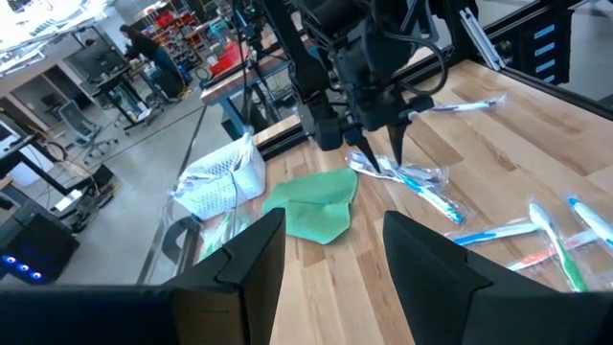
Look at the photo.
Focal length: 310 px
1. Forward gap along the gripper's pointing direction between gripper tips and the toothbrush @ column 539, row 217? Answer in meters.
About 0.222 meters
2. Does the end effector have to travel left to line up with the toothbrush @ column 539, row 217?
Nope
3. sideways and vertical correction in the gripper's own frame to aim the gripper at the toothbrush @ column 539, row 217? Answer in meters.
Right: 0.257 meters, down: 0.112 meters
